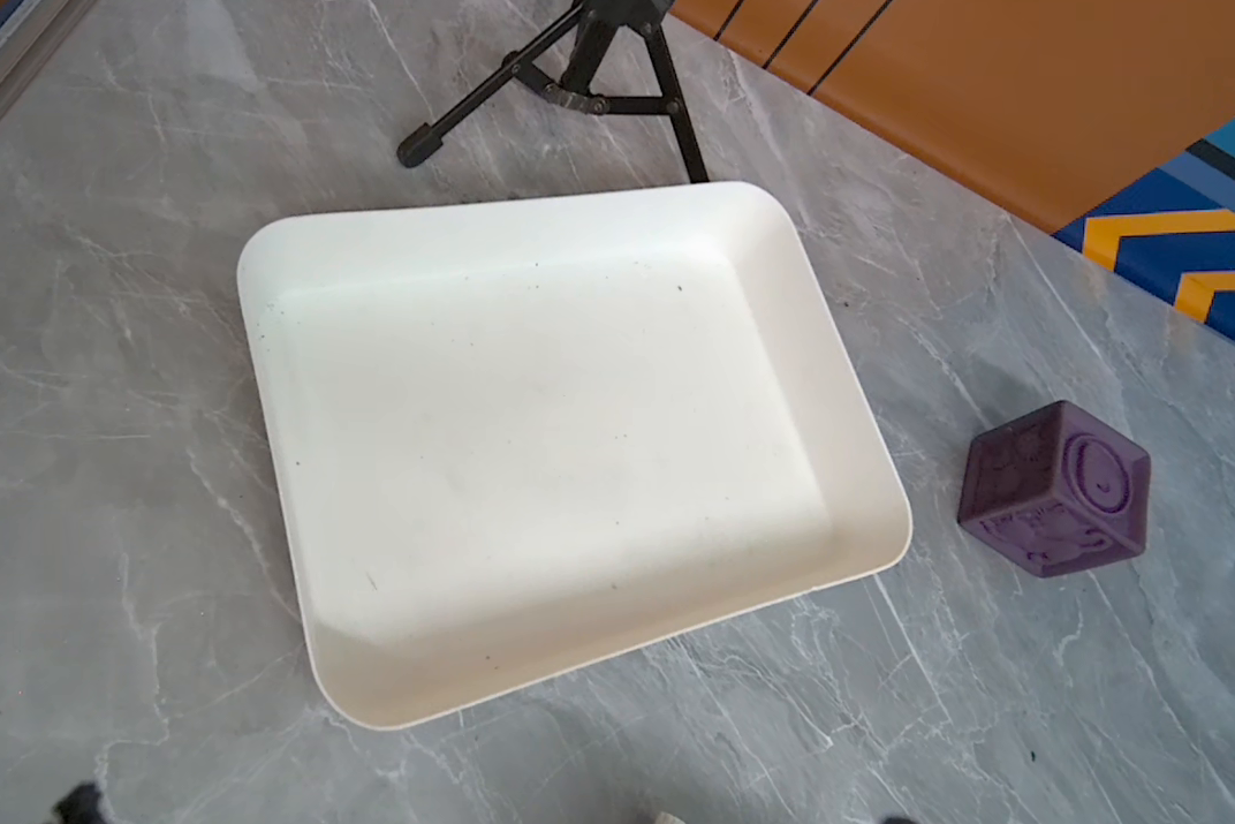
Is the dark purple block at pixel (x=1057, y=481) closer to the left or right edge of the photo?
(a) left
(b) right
(b)
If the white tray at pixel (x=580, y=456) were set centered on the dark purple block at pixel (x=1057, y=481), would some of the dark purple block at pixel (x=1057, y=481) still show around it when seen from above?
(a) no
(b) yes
(a)
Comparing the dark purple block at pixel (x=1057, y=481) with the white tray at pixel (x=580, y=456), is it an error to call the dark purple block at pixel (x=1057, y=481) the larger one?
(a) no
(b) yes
(b)
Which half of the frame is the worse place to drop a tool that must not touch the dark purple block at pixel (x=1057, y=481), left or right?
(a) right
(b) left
(a)
